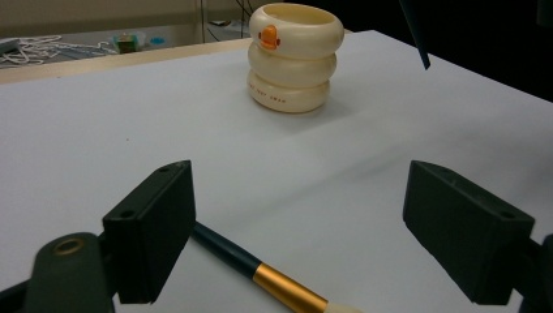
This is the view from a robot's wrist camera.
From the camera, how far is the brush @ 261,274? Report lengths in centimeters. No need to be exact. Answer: ~17 centimeters
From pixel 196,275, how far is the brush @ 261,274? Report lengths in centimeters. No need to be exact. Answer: ~4 centimeters
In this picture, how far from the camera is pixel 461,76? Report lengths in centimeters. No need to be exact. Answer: ~47 centimeters
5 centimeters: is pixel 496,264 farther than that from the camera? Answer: yes
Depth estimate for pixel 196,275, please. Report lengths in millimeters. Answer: ~178 millimeters
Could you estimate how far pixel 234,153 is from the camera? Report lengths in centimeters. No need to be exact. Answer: ~27 centimeters
